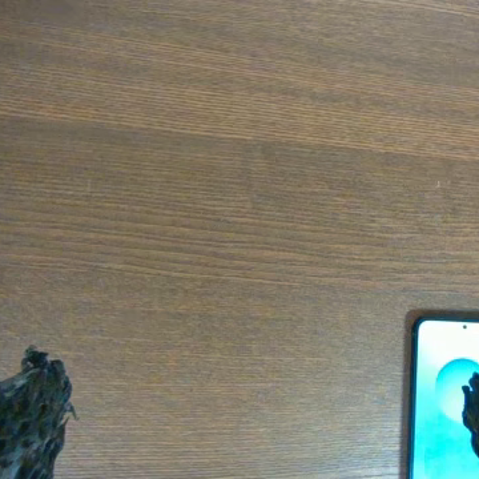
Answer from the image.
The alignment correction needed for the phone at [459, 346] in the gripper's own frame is 137 mm to the right and 140 mm down.
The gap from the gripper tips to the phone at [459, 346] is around 269 mm.
